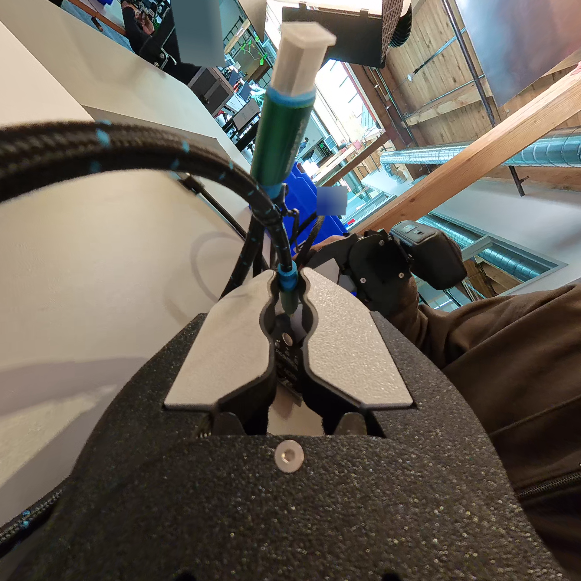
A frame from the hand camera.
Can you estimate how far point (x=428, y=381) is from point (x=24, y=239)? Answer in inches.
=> 7.2 inches
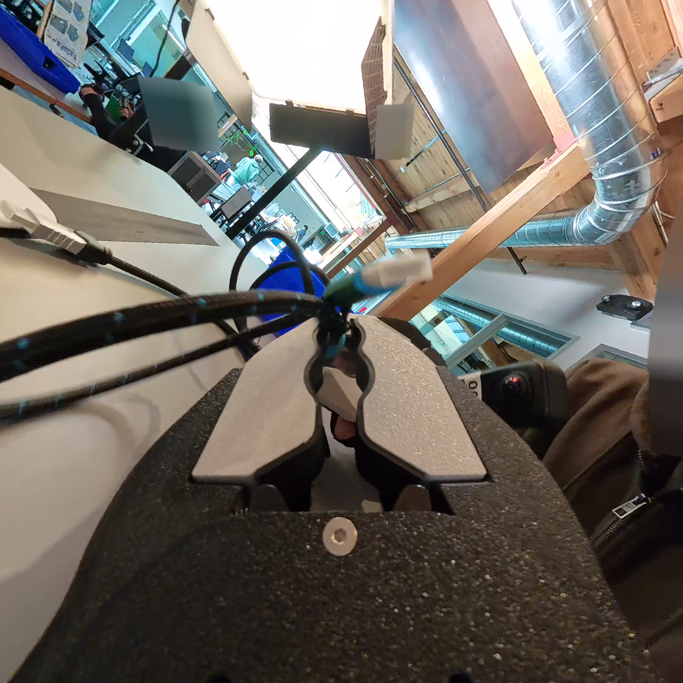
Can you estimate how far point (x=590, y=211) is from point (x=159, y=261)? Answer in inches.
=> 90.6 inches
